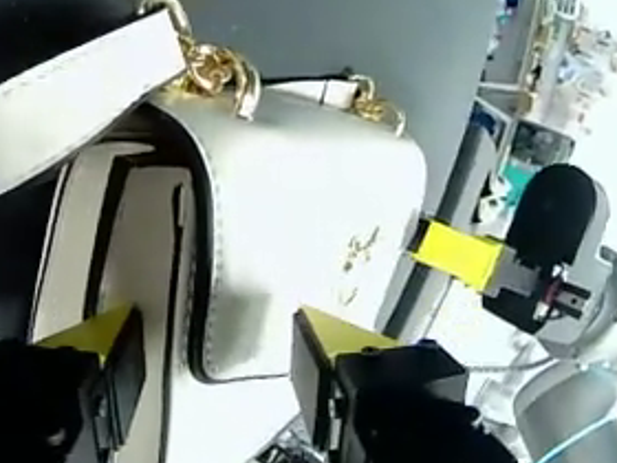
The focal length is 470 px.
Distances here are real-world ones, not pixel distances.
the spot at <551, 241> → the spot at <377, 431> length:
27.5 cm
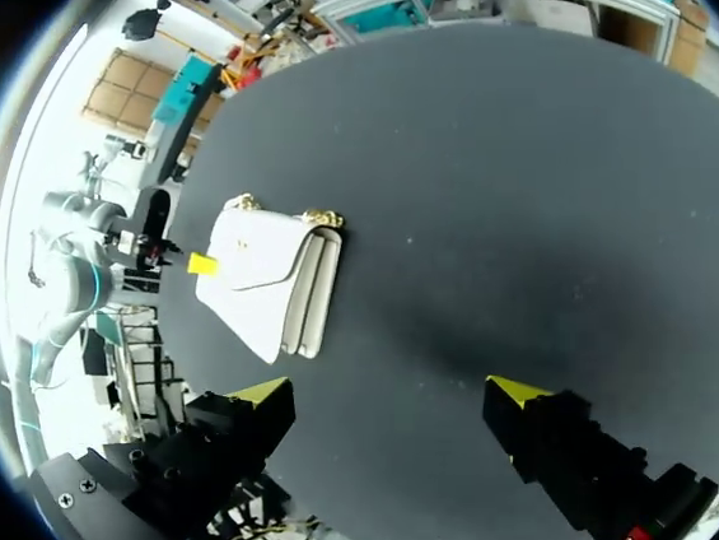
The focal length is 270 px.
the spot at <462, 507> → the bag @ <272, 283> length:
27.0 cm
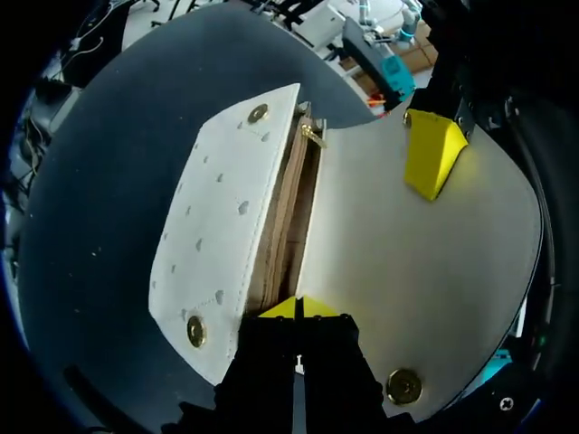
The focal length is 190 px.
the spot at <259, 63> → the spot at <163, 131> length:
23.3 cm
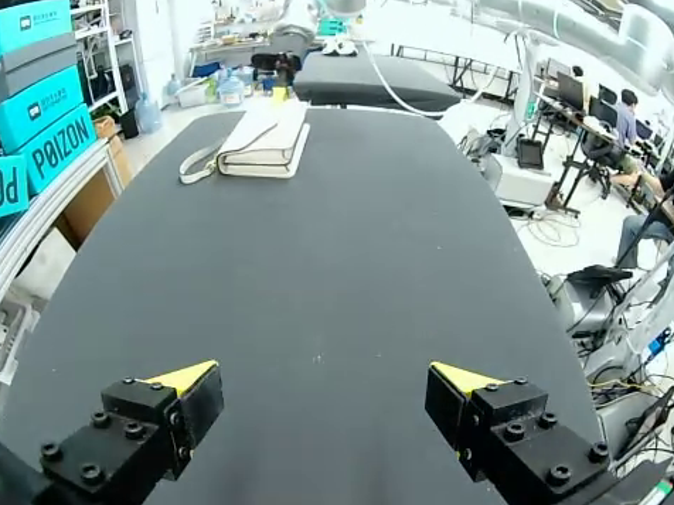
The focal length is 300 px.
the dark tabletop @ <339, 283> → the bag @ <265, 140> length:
30.2 cm
